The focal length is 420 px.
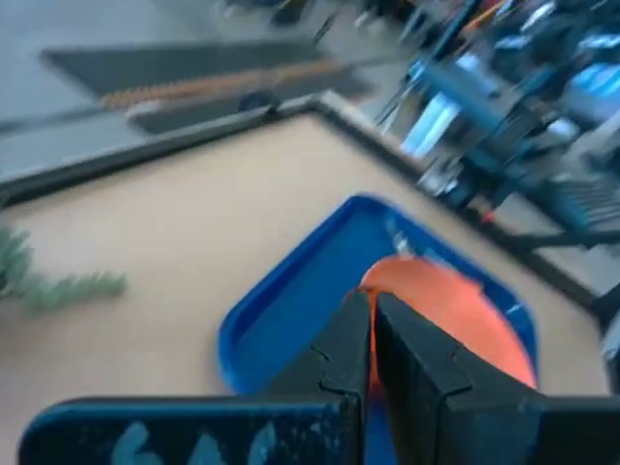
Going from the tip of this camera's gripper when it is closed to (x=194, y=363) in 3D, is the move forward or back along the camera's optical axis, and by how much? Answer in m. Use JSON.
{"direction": "forward", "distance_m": 0.277}

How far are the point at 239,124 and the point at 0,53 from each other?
221.2cm

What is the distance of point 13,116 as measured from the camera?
193.9 cm

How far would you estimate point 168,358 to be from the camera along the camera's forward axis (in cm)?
37.9

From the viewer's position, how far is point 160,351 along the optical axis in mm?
381

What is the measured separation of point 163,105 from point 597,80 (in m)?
2.231

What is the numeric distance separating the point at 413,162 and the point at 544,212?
425 millimetres

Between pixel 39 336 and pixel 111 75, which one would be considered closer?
pixel 39 336

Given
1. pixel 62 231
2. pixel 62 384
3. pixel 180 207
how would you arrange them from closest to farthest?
pixel 62 384, pixel 62 231, pixel 180 207

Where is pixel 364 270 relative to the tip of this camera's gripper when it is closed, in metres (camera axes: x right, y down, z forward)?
(0.063, 0.034, 0.490)

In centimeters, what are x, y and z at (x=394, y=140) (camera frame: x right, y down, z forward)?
(21.1, -23.0, 103.4)

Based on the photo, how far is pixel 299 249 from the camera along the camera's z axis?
1.772 feet

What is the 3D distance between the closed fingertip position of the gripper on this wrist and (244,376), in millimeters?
320

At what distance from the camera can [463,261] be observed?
2.268ft

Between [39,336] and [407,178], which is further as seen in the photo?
[407,178]

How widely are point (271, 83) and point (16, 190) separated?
331.0cm

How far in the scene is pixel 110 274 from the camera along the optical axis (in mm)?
415

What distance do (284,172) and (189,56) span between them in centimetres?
294.2

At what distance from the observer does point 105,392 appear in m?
0.336

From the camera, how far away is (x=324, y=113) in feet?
3.212

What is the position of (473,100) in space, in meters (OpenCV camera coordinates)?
(0.487, -0.394, 1.221)

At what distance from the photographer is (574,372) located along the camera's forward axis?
638mm

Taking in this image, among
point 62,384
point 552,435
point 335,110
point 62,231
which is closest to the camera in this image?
point 552,435

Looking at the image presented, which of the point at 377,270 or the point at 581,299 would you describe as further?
the point at 581,299

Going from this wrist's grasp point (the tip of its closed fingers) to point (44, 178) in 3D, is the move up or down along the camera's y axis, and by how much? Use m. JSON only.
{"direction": "up", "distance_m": 0.076}

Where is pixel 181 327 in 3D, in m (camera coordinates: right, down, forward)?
(-0.123, 0.091, 0.408)

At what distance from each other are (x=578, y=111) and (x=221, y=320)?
133.4cm
